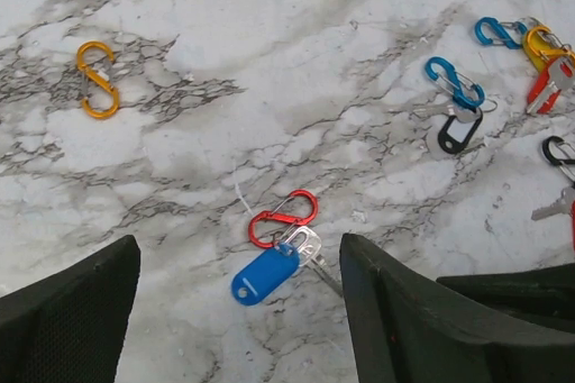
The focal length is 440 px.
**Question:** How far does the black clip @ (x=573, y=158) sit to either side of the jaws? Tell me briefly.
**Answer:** Roughly 25.5 cm right for the black clip @ (x=573, y=158).

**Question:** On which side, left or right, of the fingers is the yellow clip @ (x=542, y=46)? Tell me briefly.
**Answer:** Right.

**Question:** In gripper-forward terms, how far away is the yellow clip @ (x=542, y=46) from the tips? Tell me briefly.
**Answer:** Something like 23.1 cm.

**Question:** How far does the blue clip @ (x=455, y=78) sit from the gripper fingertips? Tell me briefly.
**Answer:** 25.9 cm from the fingertips.

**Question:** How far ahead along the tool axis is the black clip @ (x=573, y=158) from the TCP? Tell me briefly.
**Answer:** 15.6 cm ahead.

